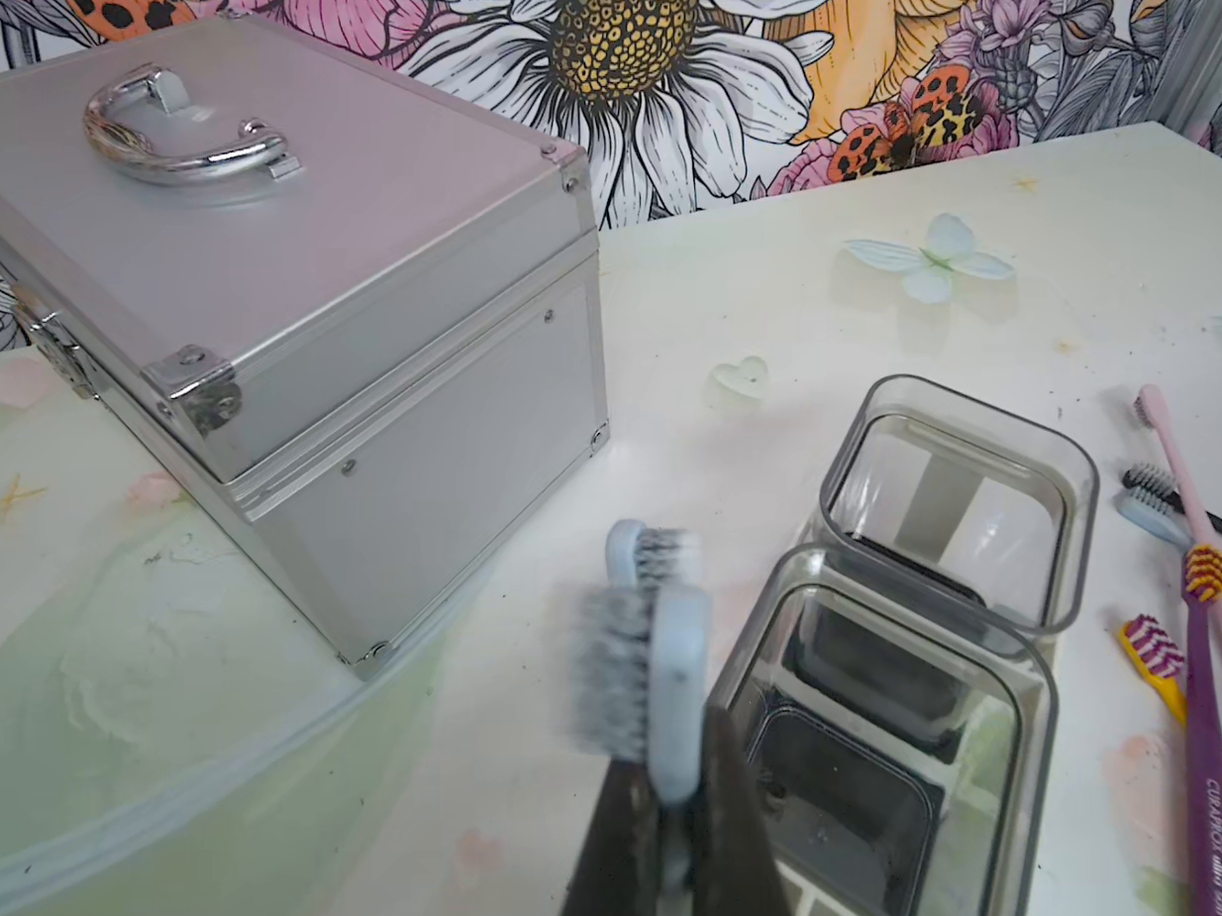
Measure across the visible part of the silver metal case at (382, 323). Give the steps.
Physical size ≈ 28.2 cm
Opposite edges: (105, 46), (548, 490)
Apparent size = √((548 − 105)² + (490 − 46)²) = 627 px
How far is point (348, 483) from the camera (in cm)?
22.2
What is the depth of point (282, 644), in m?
0.288
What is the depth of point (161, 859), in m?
0.236
